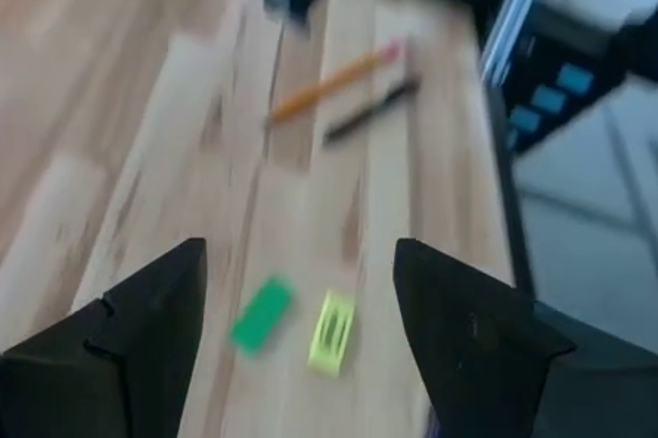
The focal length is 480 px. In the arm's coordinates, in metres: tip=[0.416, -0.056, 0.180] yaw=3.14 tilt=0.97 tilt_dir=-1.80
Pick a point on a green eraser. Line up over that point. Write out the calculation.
Green eraser: at (263, 316)
Where the gripper would land: (177, 399)
Offset right in the image ≈ 0.049 m
Offset up in the image ≈ 0.051 m
Image right, in the arm's axes = (cos(yaw), sin(yaw)) = (cos(3.14), sin(3.14)) = (-1.000, 0.002)
Image up, in the arm's axes = (-sin(yaw), cos(yaw)) = (-0.002, -1.000)
Move = offset right × image right + offset up × image up = 0.049 × (-1.000, 0.002) + 0.051 × (-0.002, -1.000) = (-0.049, -0.051) m
Goal = tip + move = (0.416, -0.056) + (-0.049, -0.051) = (0.367, -0.107) m
Length of the move = √((-0.049)² + (-0.051)²) = 0.071 m
Lined up before the move (within 0.02 m)? 0.071 ≥ 0.02, so no
